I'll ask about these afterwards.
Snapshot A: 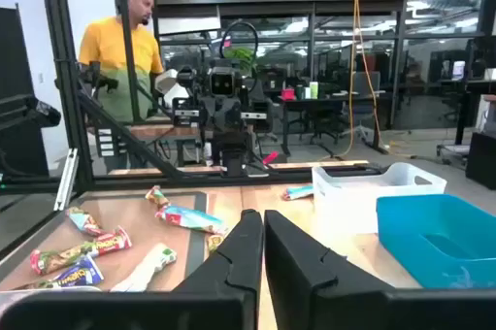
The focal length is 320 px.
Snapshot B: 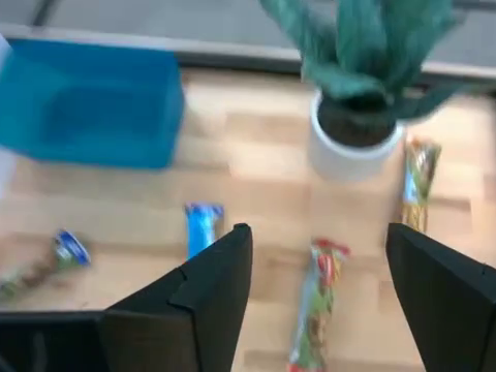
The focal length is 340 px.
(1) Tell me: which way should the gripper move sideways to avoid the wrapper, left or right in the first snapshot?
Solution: Right.
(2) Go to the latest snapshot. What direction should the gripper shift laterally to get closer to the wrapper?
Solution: Right.
